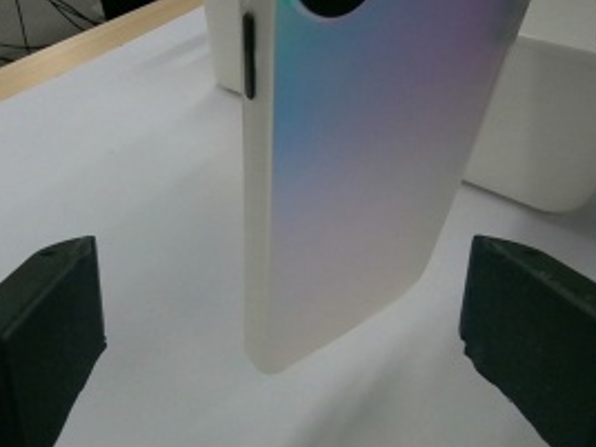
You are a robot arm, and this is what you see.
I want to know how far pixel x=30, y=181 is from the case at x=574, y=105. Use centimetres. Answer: ~30.2 cm
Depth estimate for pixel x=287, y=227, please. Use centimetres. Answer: ~11.9 cm
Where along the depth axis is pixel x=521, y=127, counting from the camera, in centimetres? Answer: ~25.9 cm
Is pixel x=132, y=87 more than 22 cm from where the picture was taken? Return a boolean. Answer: True
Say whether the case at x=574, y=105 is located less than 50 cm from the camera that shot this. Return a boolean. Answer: True
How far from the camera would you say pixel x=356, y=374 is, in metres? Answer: ~0.211 m
